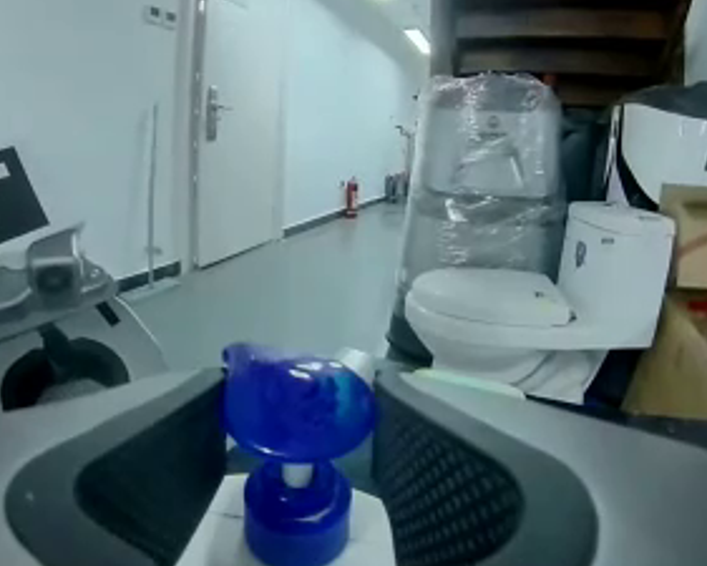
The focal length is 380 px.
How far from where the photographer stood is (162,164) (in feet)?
5.856

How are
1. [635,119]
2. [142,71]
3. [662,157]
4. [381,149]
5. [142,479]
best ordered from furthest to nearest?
[381,149], [142,71], [635,119], [662,157], [142,479]

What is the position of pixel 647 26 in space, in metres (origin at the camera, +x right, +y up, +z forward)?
(1.529, 1.162, 1.390)

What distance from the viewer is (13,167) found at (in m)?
0.141

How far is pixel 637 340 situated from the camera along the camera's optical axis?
882 mm

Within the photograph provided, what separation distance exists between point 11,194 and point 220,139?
7.232 ft

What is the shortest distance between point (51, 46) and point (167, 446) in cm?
181.4

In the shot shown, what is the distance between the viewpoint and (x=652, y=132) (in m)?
0.969

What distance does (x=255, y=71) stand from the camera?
7.267ft

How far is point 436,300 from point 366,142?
3.508 m

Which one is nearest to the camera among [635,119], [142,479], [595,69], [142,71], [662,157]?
[142,479]

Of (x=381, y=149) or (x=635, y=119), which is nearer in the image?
(x=635, y=119)

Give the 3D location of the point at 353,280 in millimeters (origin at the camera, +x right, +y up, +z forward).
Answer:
(1, 13, 2311)

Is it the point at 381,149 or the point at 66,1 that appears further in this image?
the point at 381,149

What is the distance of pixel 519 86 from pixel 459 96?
208 mm

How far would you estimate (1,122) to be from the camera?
99.8 centimetres

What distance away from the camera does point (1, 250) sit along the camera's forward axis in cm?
13.3

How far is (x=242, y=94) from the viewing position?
2.163 metres

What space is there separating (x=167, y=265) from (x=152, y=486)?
215.9 cm

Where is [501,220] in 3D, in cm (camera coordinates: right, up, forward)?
(50.1, 19.6, 124.3)

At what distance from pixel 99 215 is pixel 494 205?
168.1 centimetres

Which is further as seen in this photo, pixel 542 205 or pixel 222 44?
pixel 222 44

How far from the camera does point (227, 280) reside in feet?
7.025
